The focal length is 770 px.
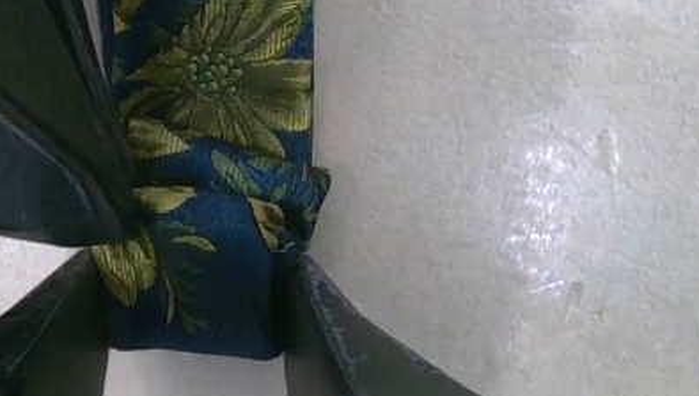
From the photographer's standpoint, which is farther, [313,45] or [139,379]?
[139,379]

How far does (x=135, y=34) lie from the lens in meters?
0.13

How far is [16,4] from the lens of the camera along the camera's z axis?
0.279ft

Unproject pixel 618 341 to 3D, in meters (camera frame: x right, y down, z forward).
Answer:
(0.052, 0.028, 0.161)

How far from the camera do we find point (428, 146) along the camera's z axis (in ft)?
0.48

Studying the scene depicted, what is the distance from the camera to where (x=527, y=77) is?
14.4 centimetres

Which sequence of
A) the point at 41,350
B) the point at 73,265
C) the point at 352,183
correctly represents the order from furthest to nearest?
the point at 352,183, the point at 73,265, the point at 41,350

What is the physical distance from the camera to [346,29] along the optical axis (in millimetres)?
140

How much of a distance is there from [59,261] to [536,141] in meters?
0.10

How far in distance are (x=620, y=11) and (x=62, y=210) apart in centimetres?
10.2

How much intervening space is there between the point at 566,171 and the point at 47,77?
9.7 cm

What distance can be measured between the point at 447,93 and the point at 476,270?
0.04m

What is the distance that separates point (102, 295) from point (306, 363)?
0.144 feet

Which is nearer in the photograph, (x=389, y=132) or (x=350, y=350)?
(x=350, y=350)

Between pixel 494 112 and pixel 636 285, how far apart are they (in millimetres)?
44

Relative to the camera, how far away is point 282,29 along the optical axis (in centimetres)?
13.4

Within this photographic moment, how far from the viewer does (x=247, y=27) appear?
0.436 ft

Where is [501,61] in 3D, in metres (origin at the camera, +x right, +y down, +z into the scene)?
(0.027, -0.025, 0.143)

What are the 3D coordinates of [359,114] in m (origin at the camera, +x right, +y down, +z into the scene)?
(0.001, -0.016, 0.145)

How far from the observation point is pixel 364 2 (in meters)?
0.14

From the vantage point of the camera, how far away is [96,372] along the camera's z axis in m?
0.12

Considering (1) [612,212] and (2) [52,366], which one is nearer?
(2) [52,366]

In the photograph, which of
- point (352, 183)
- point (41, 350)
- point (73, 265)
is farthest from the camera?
point (352, 183)
